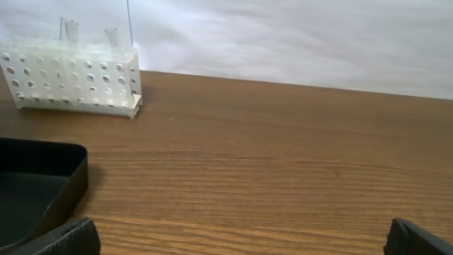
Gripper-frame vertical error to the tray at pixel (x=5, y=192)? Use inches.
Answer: 4.7 inches down.
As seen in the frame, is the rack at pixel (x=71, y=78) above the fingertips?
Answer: Yes.
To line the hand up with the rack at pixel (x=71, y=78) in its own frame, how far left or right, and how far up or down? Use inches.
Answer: 9.9 inches left; 1.8 inches down.
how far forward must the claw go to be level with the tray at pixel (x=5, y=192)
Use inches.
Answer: 6.9 inches.
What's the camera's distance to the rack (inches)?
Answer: 16.8 inches.
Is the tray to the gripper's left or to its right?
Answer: Left.
